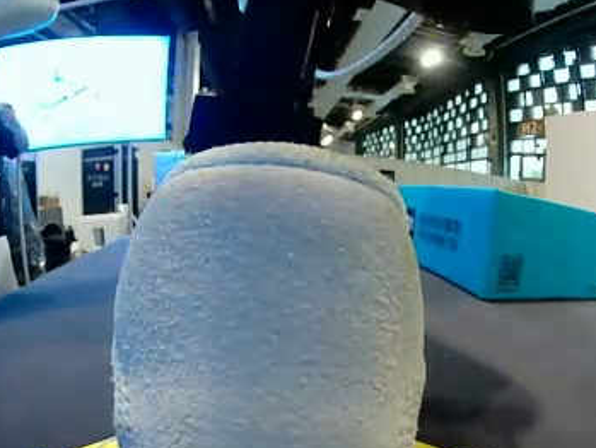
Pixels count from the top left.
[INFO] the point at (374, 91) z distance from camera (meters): 7.45
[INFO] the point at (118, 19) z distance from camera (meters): 4.60
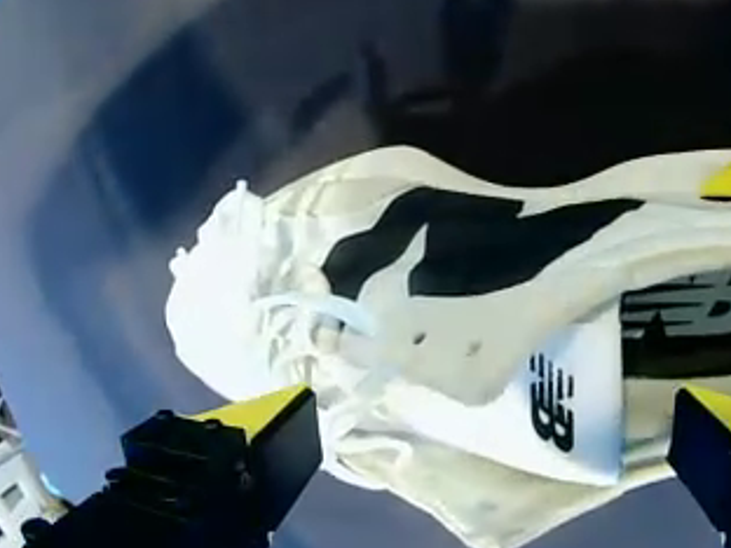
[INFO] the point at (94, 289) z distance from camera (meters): 0.35
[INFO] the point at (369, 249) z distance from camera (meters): 0.15
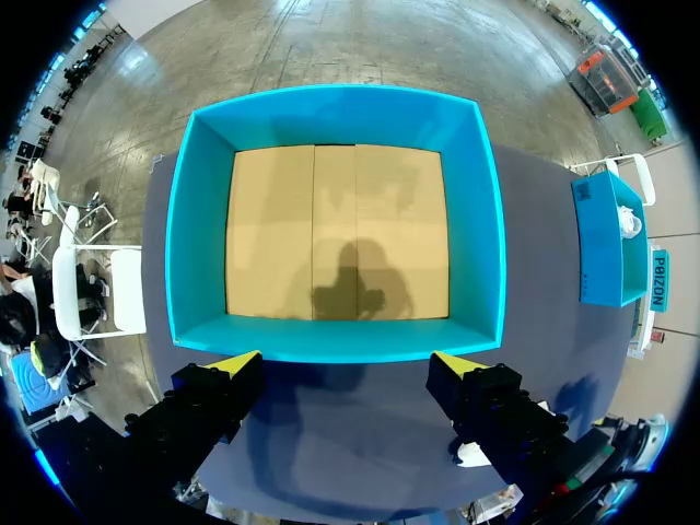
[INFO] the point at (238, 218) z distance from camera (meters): 0.34
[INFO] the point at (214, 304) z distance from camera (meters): 0.30
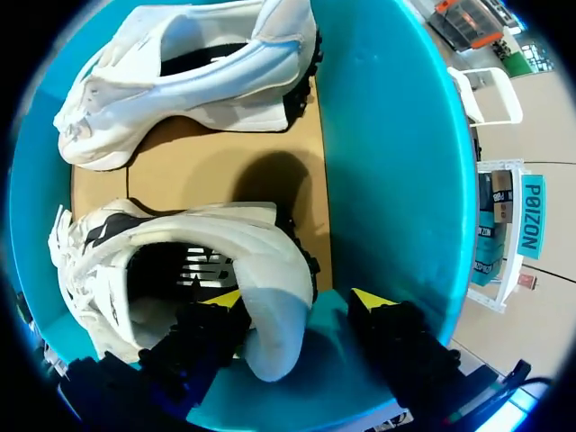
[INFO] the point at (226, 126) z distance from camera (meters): 0.14
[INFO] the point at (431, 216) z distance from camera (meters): 0.06
